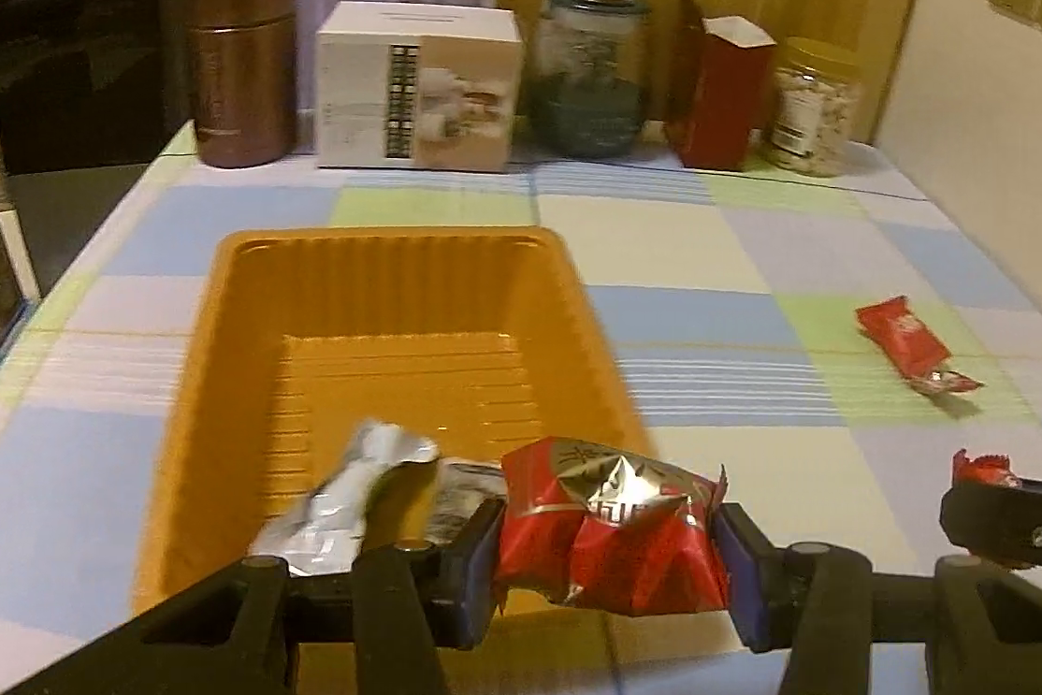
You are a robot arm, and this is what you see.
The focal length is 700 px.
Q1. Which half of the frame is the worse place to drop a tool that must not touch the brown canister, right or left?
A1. left

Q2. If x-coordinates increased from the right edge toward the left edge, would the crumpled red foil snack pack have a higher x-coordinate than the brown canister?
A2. no

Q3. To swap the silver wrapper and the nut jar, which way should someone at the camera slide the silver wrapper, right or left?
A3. right

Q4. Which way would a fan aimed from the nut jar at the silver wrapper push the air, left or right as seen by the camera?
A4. left

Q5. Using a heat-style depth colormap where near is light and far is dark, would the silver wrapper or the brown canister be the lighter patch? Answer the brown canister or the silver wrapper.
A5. the silver wrapper

